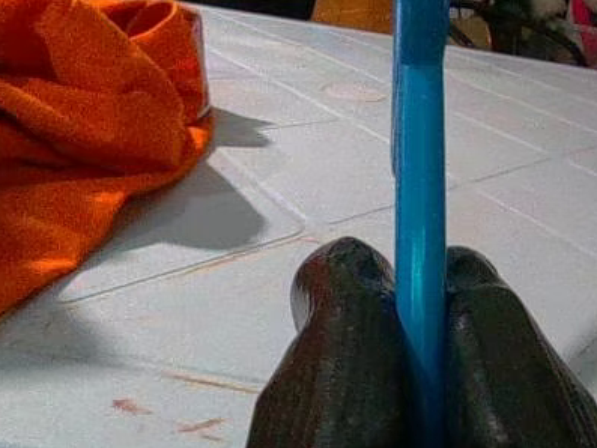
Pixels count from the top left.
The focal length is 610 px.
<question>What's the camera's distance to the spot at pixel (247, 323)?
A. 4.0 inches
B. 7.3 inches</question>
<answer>B</answer>
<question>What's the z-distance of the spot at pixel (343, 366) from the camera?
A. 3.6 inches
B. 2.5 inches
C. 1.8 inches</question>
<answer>B</answer>
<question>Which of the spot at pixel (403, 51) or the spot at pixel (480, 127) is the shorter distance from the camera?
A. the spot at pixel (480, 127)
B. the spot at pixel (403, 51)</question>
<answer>B</answer>
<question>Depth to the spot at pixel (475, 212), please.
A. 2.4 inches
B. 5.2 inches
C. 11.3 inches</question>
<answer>C</answer>
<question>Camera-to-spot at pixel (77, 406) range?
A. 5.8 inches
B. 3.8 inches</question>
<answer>A</answer>
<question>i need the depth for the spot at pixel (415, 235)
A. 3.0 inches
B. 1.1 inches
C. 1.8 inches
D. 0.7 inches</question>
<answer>A</answer>
